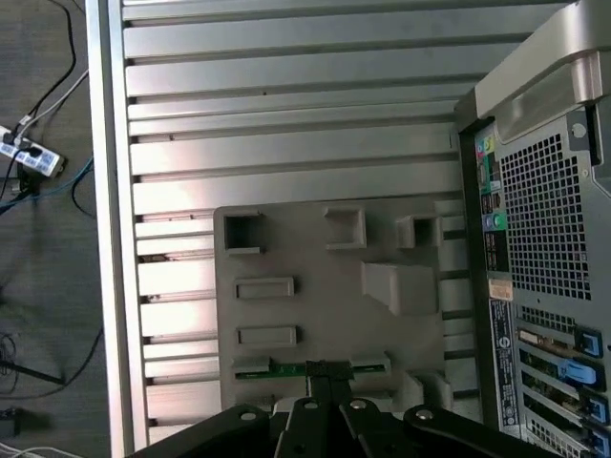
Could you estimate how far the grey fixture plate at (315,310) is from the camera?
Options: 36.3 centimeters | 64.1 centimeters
36.3 centimeters
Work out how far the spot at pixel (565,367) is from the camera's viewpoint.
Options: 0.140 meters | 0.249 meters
0.249 meters
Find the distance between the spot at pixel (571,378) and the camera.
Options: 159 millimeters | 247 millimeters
247 millimeters
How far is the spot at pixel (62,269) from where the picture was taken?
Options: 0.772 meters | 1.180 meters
1.180 meters
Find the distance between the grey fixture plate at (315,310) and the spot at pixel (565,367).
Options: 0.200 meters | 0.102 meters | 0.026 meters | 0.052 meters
0.200 meters
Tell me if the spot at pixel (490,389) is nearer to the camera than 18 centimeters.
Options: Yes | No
No
